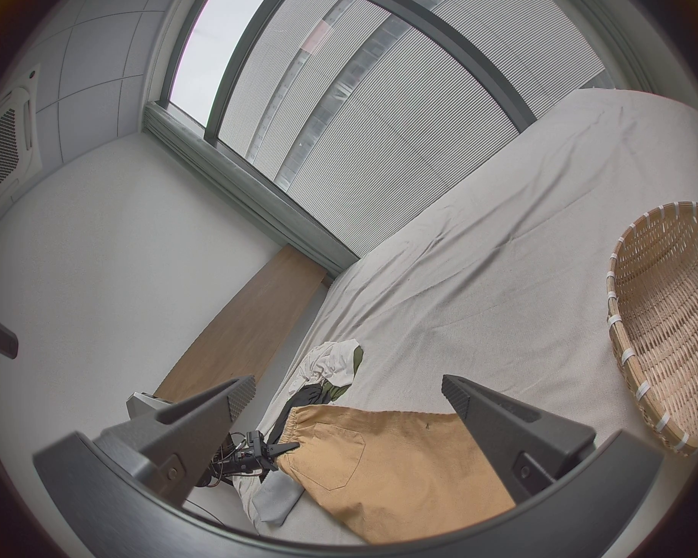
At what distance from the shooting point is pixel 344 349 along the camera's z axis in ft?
1.975

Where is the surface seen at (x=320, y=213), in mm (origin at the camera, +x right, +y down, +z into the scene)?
(-210, -480, 1385)

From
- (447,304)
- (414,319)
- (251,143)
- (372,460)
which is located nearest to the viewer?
(372,460)

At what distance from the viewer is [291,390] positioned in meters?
0.627

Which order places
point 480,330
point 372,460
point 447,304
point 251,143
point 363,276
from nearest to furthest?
point 372,460 → point 480,330 → point 447,304 → point 363,276 → point 251,143

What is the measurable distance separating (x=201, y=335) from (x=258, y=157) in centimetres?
127.1

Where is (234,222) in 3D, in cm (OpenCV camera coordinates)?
(-88.3, -43.9, 135.7)

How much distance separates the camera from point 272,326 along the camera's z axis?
43.10 inches

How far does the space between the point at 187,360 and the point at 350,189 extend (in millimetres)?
1342

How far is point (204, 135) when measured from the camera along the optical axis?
114.6cm

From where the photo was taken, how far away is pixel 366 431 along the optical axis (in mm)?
310

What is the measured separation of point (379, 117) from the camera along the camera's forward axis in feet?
2.903

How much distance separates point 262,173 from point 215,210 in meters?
0.460

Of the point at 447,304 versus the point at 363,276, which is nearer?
the point at 447,304

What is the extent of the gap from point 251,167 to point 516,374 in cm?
178.8

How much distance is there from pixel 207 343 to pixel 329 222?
109.5 cm

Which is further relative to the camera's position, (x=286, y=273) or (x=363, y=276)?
(x=286, y=273)

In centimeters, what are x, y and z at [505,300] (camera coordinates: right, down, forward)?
(27.9, 3.9, 29.3)

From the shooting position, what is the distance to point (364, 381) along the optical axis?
0.470 meters

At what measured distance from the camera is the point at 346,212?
1.312 meters

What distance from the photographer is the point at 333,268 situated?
4.961 ft

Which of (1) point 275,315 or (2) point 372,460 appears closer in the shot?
(2) point 372,460

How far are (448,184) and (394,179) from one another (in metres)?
0.316
